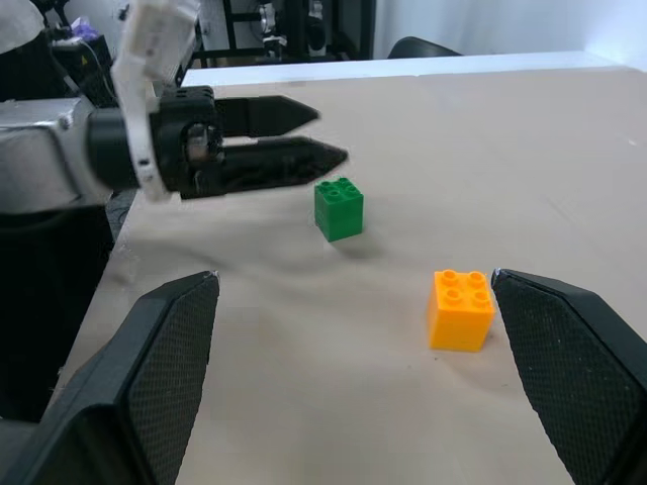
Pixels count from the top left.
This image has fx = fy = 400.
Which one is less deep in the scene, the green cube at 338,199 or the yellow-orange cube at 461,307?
The yellow-orange cube.
